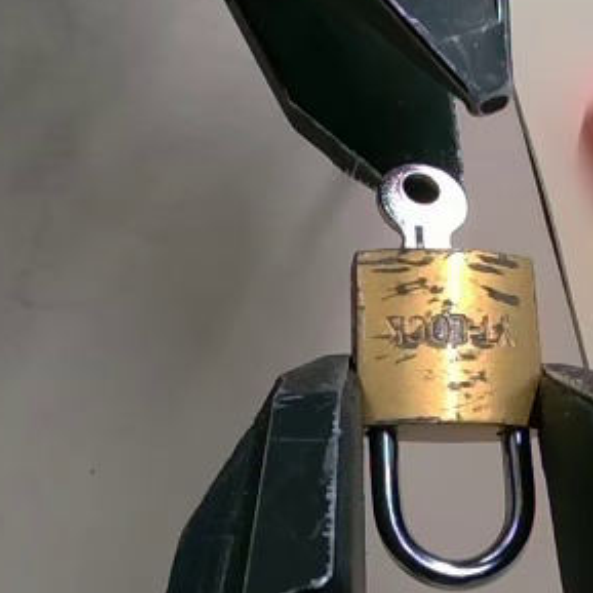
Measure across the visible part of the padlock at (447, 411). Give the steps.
True size ≈ 6.2 cm
Endpoints: (447, 173), (447, 585)
Size in the image = 585 - 173 = 412 px
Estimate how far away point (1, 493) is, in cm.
16.8
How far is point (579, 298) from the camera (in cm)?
30.1
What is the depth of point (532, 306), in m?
0.113
